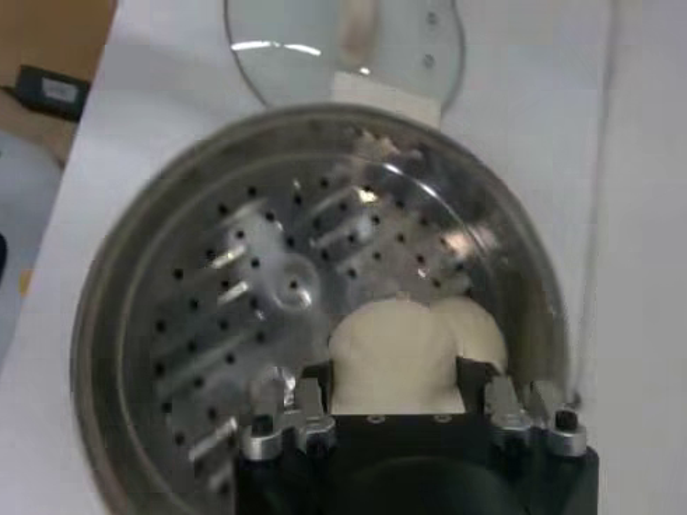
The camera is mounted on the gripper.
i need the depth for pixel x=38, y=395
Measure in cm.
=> Around 42.9cm.
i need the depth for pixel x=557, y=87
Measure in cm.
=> Around 59.1cm.
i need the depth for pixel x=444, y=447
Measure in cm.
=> Around 14.9cm.
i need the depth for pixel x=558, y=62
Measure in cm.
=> Around 59.7cm.
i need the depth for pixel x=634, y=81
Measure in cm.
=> Around 57.7cm.
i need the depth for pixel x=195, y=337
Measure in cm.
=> Around 32.0cm.
